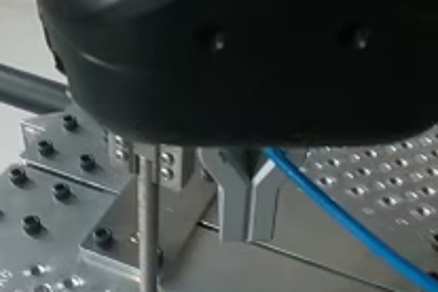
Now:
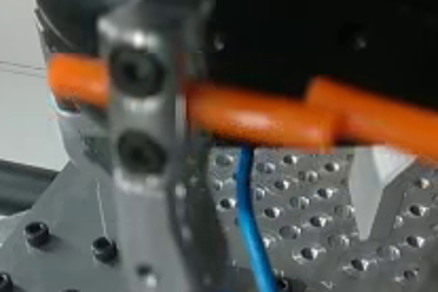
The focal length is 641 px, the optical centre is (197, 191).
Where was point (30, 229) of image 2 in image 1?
[66, 119]
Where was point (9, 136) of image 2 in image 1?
hidden
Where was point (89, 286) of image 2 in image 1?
[98, 154]
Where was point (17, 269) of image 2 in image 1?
[56, 140]
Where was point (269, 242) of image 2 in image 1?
hidden
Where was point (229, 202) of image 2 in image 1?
hidden
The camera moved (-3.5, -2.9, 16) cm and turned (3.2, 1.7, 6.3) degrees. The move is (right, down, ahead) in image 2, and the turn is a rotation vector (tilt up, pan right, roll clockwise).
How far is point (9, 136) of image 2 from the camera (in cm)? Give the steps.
In image 1: hidden, so can't triangulate
Estimated depth ≈ 152.2 cm
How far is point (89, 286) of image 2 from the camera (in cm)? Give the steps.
In image 1: (98, 154)
Lens distortion: small
Corrected for the turn = (98, 154) rotated by (-3.2, -1.7, -6.3) degrees = (77, 202)
Parallax in y = 202 - 286 = -84 px
Pixels from centre = 202 - 191 = 11 px
Depth = (focal length * move down - pixels from centre * move ahead) / parallax = (641 * (-2.9) - 11 * 16) / (-84) = (-1858.9 - 176) / (-84) = -2034.9 / (-84) = 24.2 cm
